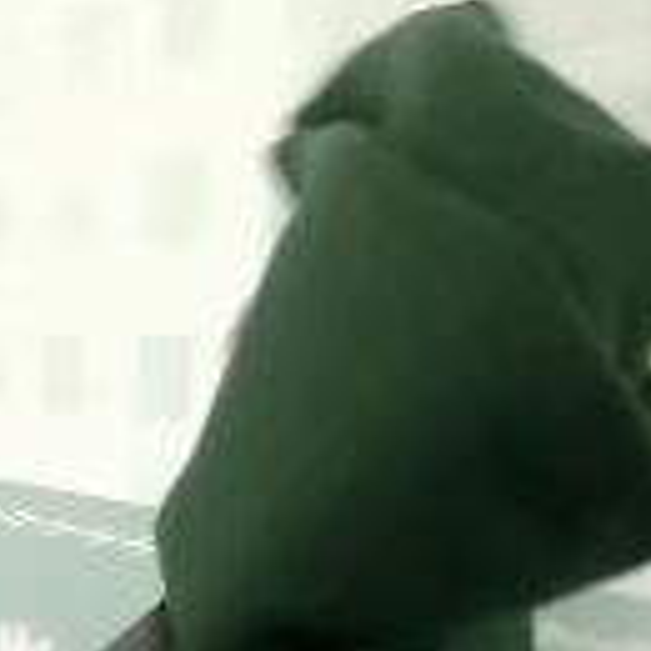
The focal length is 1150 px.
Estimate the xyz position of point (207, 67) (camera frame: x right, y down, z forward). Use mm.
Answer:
(-49, -107, 483)

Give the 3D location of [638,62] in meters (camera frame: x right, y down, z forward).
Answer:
(0.089, -0.075, 0.348)

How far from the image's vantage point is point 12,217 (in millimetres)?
588

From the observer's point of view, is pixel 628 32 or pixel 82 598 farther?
pixel 82 598

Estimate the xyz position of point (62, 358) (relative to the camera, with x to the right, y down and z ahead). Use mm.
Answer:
(-127, 15, 548)

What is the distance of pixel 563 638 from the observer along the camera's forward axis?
36.3 centimetres

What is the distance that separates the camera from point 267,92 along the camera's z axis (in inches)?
18.00

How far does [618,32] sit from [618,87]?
1.6 cm

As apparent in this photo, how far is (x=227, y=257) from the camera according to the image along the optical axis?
468 mm

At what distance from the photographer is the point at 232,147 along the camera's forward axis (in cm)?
47.2

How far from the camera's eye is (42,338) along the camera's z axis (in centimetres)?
56.1

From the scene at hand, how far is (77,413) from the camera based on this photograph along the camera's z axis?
53.6 cm

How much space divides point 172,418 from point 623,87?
0.757 feet

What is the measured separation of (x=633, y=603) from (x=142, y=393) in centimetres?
23.7

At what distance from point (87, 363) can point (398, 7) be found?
222 millimetres

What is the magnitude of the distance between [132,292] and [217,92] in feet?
0.317

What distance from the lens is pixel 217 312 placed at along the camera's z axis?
471mm

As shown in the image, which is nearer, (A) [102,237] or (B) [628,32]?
(B) [628,32]

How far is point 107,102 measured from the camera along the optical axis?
1.744 ft

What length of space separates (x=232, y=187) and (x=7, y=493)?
216 mm

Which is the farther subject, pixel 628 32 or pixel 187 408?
pixel 187 408
